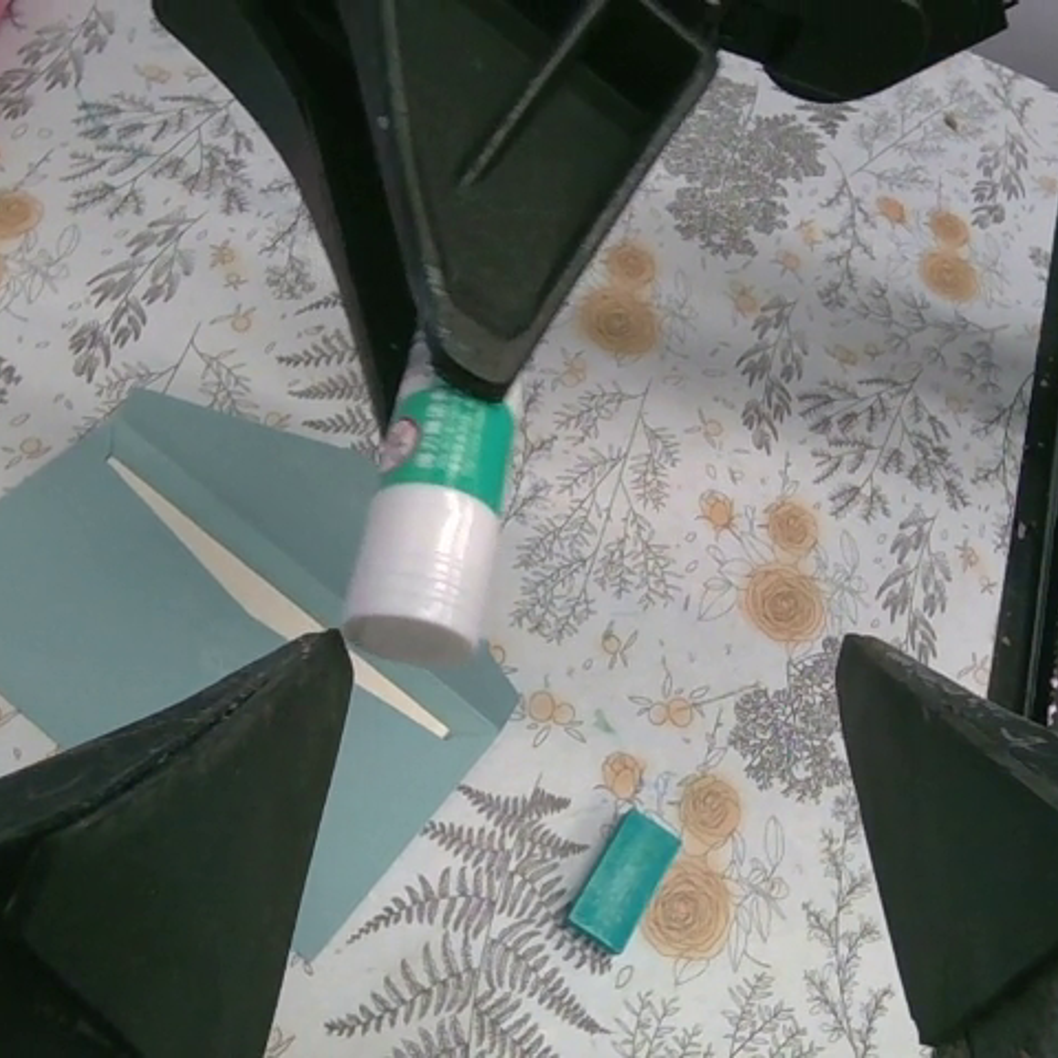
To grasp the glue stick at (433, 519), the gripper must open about 1.8 cm.
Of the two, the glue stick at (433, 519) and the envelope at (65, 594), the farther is the envelope.
